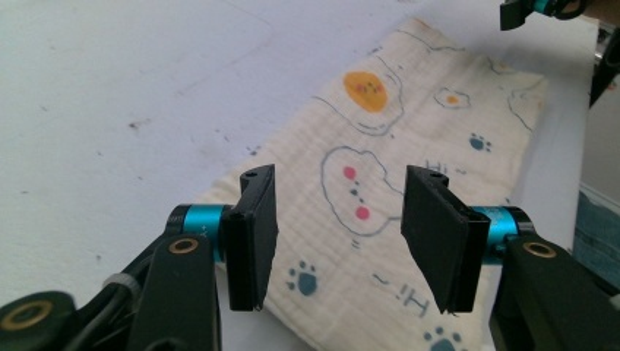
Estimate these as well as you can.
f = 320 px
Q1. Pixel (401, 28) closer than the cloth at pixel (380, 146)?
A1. No.

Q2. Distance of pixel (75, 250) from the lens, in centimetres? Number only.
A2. 14.8

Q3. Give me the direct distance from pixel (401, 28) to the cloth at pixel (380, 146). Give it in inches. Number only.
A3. 5.5

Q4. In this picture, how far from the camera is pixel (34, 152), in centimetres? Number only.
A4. 17.9

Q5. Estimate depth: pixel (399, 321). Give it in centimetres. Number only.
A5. 14.8

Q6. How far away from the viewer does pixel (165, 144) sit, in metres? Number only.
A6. 0.195

